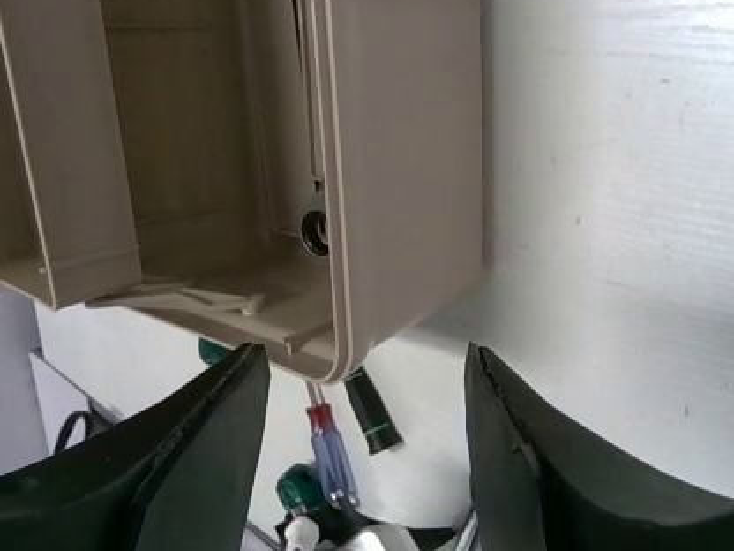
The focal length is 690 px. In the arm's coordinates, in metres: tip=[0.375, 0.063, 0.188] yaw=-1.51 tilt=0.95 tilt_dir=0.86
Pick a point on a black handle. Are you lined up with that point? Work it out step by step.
Black handle: pixel (373, 414)
Spot straight below the gripper: (698, 235)
Offset right in the image ≈ -0.178 m
Offset up in the image ≈ -0.140 m
Image right, in the arm's axes = (cos(yaw), sin(yaw)) = (cos(-1.51), sin(-1.51)) = (0.061, -0.998)
Image up, in the arm's axes = (-sin(yaw), cos(yaw)) = (0.998, 0.061)
Move = offset right × image right + offset up × image up = -0.178 × (0.061, -0.998) + (-0.140) × (0.998, 0.061) = (-0.151, 0.169) m
New position = tip + move = (0.375, 0.063) + (-0.151, 0.169) = (0.224, 0.232) m
Length of the move = √((-0.151)² + 0.169²) = 0.227 m
Lined up (within 0.02 m)? 0.227 ≥ 0.02, so no
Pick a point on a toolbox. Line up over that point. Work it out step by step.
Toolbox: pixel (397, 112)
Spot straight below the gripper: (698, 235)
Offset right in the image ≈ -0.090 m
Offset up in the image ≈ 0.045 m
Image right, in the arm's axes = (cos(yaw), sin(yaw)) = (cos(-1.51), sin(-1.51)) = (0.061, -0.998)
Image up, in the arm's axes = (-sin(yaw), cos(yaw)) = (0.998, 0.061)
Move = offset right × image right + offset up × image up = -0.090 × (0.061, -0.998) + 0.045 × (0.998, 0.061) = (0.039, 0.093) m
New position = tip + move = (0.375, 0.063) + (0.039, 0.093) = (0.414, 0.156) m
Length of the move = √(0.039² + 0.093²) = 0.101 m
Already lined up (within 0.02 m)? 0.101 ≥ 0.02, so no
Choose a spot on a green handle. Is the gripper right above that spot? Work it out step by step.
Green handle: pixel (299, 486)
Spot straight below the gripper: (698, 235)
Offset right in the image ≈ -0.239 m
Offset up in the image ≈ -0.215 m
Image right, in the arm's axes = (cos(yaw), sin(yaw)) = (cos(-1.51), sin(-1.51)) = (0.061, -0.998)
Image up, in the arm's axes = (-sin(yaw), cos(yaw)) = (0.998, 0.061)
Move = offset right × image right + offset up × image up = -0.239 × (0.061, -0.998) + (-0.215) × (0.998, 0.061) = (-0.229, 0.225) m
New position = tip + move = (0.375, 0.063) + (-0.229, 0.225) = (0.146, 0.288) m
Length of the move = √((-0.229)² + 0.225²) = 0.321 m
Lined up (within 0.02 m)? 0.321 ≥ 0.02, so no
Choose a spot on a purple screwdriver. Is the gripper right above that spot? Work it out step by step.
Purple screwdriver: pixel (334, 458)
Spot straight below the gripper: (698, 235)
Offset right in the image ≈ -0.218 m
Offset up in the image ≈ -0.190 m
Image right, in the arm's axes = (cos(yaw), sin(yaw)) = (cos(-1.51), sin(-1.51)) = (0.061, -0.998)
Image up, in the arm's axes = (-sin(yaw), cos(yaw)) = (0.998, 0.061)
Move = offset right × image right + offset up × image up = -0.218 × (0.061, -0.998) + (-0.190) × (0.998, 0.061) = (-0.203, 0.206) m
New position = tip + move = (0.375, 0.063) + (-0.203, 0.206) = (0.172, 0.269) m
Length of the move = √((-0.203)² + 0.206²) = 0.289 m
Lined up (within 0.02 m)? 0.289 ≥ 0.02, so no
